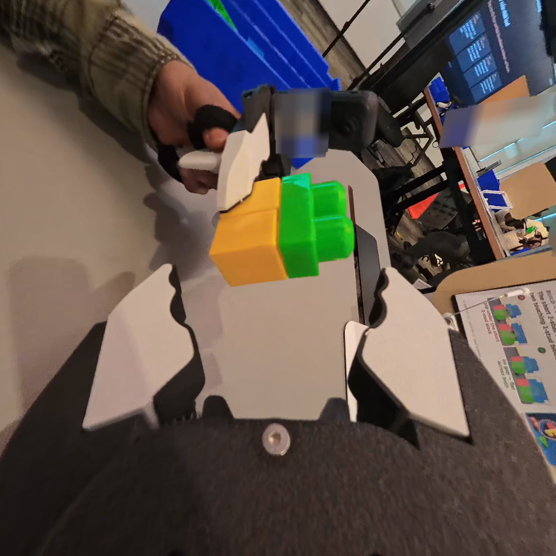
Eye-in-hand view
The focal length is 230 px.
[request] I need the depth offset of pixel 279,219 relative to pixel 125,382, please. A rough figure will do.
[reply] 3 inches
[request] Measure pixel 233,380 to pixel 352,179, straight line. A rough figure will do.
[reply] 24 inches
[request] So how far away from us is pixel 98,187 in this picture? A rough figure will do.
[reply] 9 inches
